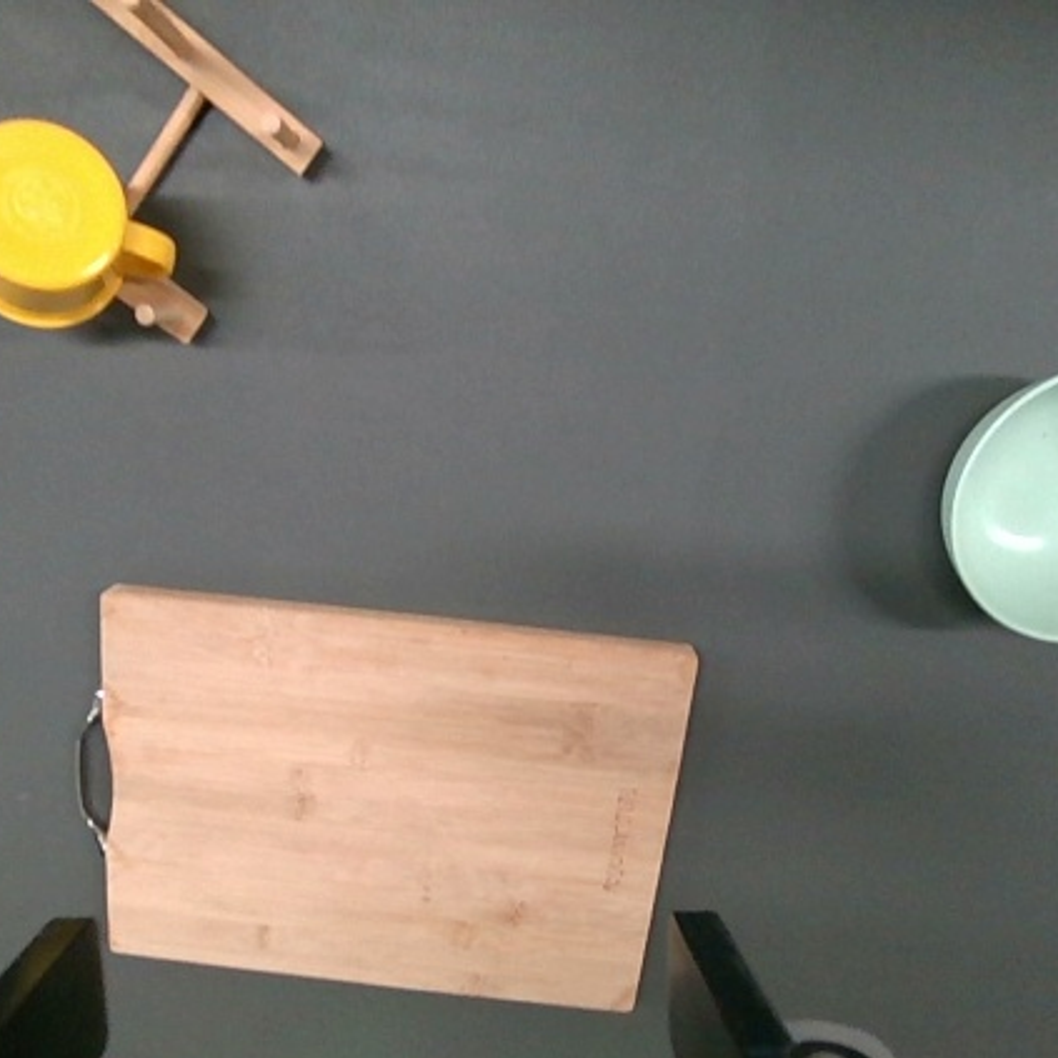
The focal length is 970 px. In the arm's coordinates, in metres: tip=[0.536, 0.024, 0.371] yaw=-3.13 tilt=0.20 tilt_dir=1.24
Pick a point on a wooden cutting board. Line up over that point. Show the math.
Wooden cutting board: at (368, 799)
Going straight down, the gripper lands at: (477, 535)
Offset right in the picture ≈ -0.065 m
Offset up in the picture ≈ -0.153 m
Picture right, in the arm's axes = (cos(yaw), sin(yaw)) = (cos(-3.13), sin(-3.13)) = (-1.000, -0.012)
Picture up, in the arm's axes = (-sin(yaw), cos(yaw)) = (0.012, -1.000)
Move = offset right × picture right + offset up × picture up = -0.065 × (-1.000, -0.012) + (-0.153) × (0.012, -1.000) = (0.063, 0.154) m
Goal = tip + move = (0.536, 0.024) + (0.063, 0.154) = (0.599, 0.178) m
Length of the move = √(0.063² + 0.154²) = 0.166 m
Lined up already (within 0.02 m)? 0.166 ≥ 0.02, so no
